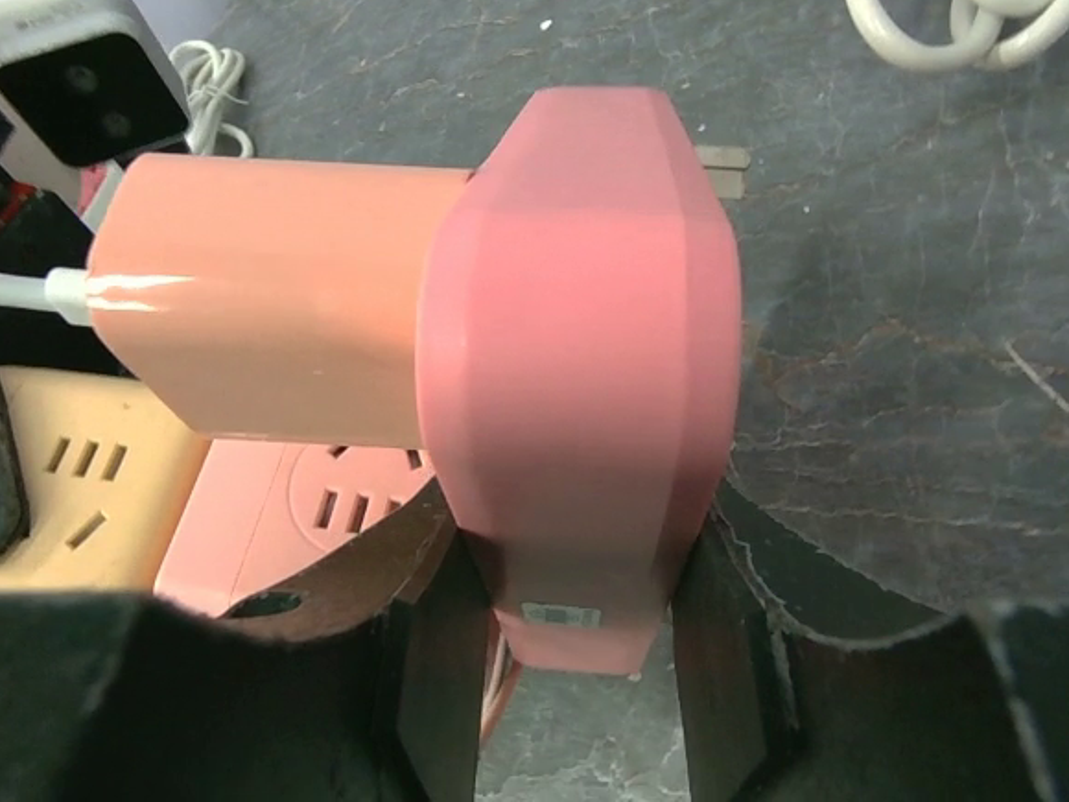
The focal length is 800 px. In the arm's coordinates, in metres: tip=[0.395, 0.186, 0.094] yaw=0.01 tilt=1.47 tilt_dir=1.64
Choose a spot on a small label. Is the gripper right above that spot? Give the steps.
Small label: at (563, 616)
Where the gripper would land: (581, 451)
Gap right in the picture ≈ 0.004 m
Gap up in the picture ≈ -0.034 m
Picture right, in the arm's axes = (cos(yaw), sin(yaw)) = (cos(0.01), sin(0.01)) = (1.000, 0.010)
Picture up, in the arm's axes = (-sin(yaw), cos(yaw)) = (-0.010, 1.000)
Move = gap right * picture right + gap up * picture up = 0.004 * (1.000, 0.010) + (-0.034) * (-0.010, 1.000) = (0.004, -0.034) m
Target = tip + move = (0.395, 0.186) + (0.004, -0.034) = (0.399, 0.152) m
Length of the move = sqrt(0.004^2 + (-0.034)^2) = 0.034 m
Lined up (within 0.02 m)? 0.034 >= 0.02, so no
